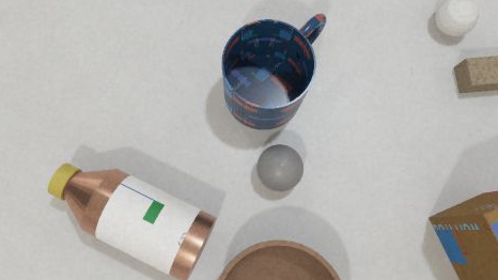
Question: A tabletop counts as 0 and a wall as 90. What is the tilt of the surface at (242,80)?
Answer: Approximately 0°.

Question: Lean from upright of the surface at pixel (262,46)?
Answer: Approximately 0°.

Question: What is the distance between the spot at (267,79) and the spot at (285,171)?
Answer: Approximately 102 mm.

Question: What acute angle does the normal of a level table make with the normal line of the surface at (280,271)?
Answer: Approximately 32°.

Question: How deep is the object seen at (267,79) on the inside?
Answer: Approximately 74 mm.

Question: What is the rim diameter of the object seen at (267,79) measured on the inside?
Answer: Approximately 75 mm.

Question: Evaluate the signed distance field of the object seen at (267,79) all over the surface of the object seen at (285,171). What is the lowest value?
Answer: Approximately 20 mm.

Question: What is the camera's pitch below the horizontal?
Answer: Approximately 79°.

